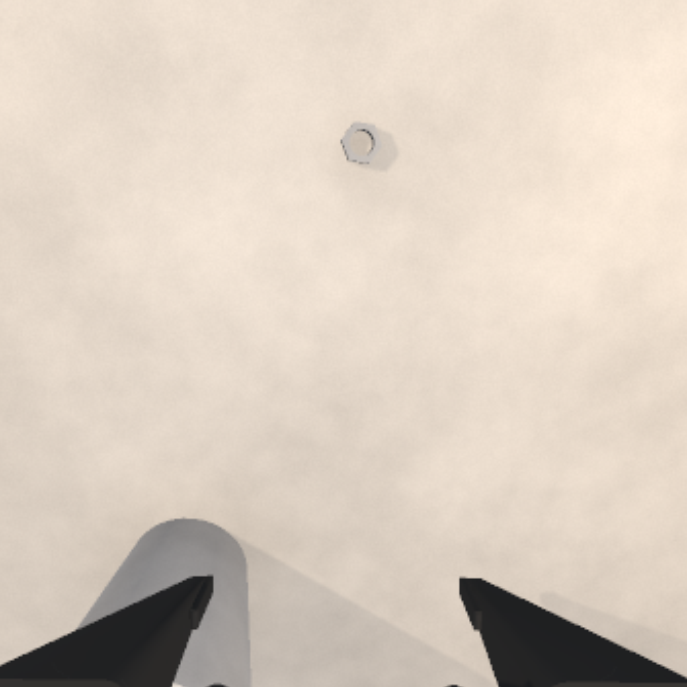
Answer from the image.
Determine the distance from the nut at pixel (374, 138) to the surface at (173, 259).

roughly 8.7 centimeters

I want to know how far the nut at pixel (374, 138) is from the camera.

roughly 22.6 centimeters

What depth would a depth sensor at the camera report for the surface at (343, 622)?

roughly 28.5 centimeters

Depth estimate for the surface at (101, 13), please.

roughly 21.8 centimeters

What distance separates the surface at (66, 312) from the surface at (343, 622)?

roughly 18.7 centimeters

How far from the surface at (206, 675) is the surface at (101, 13)?

roughly 21.7 centimeters

How far back from the lens is the surface at (173, 259)?

roughly 23.9 centimeters

what depth is the surface at (206, 675) at

roughly 17.6 centimeters

